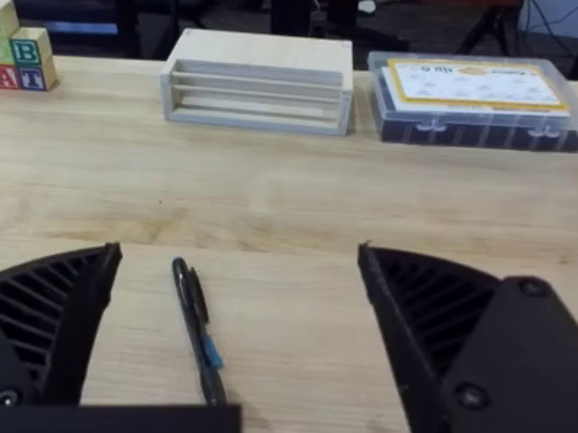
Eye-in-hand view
Which would the camera see as farther away: the black pen at x=196, y=329 or pixel x=46, y=277?
The black pen at x=196, y=329.
Does pixel x=524, y=290 appear closer to the camera than pixel x=324, y=307 in this picture?
Yes.
Out of pixel x=19, y=72 and pixel x=253, y=272, which one is the farther away?
Pixel x=19, y=72.
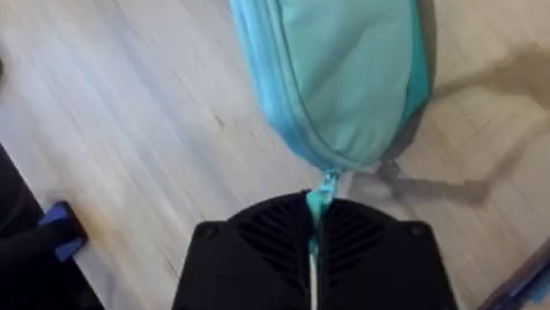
Which would the camera see as farther away: pixel x=544, y=80 or pixel x=236, y=177?
Pixel x=236, y=177.
Does pixel x=99, y=57 appear closer to the camera than pixel x=421, y=50 in this picture?
No.
Out of pixel x=406, y=207 and pixel x=193, y=111, which one is the farther away?
Pixel x=193, y=111.
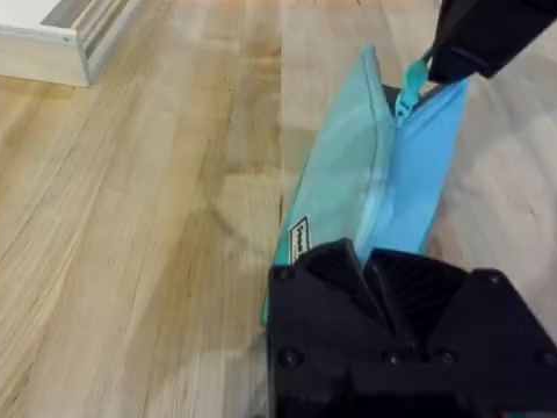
Which would the camera see as farther away: the white box at x=34, y=42 or the bag at x=360, y=185?
The white box.
Does pixel x=523, y=136 appear closer to the camera than pixel x=146, y=197 in this picture?
No.
Out of pixel x=491, y=115 and pixel x=469, y=292, which one is the farther away?
Pixel x=491, y=115.
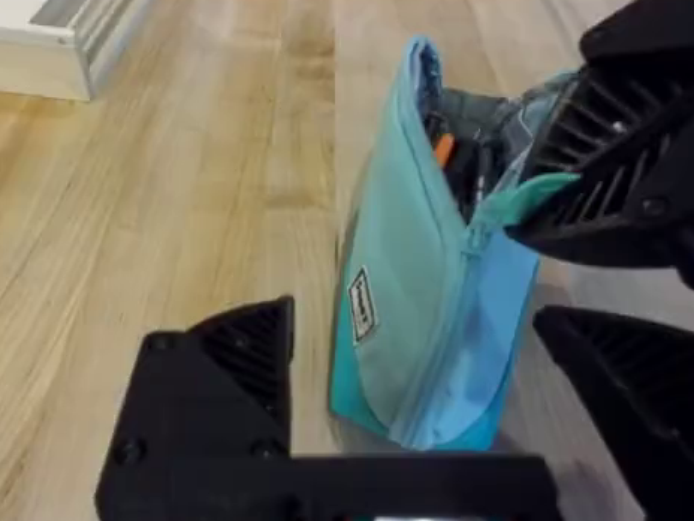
Which would the camera see as farther away: pixel x=558, y=24 or the white box at x=21, y=35?
Pixel x=558, y=24.
Does the desk at x=124, y=214 appear closer to the camera than pixel x=249, y=126 in this picture?
Yes.
Out of pixel x=287, y=208 and pixel x=413, y=500, which one is the farther away?
Pixel x=287, y=208.
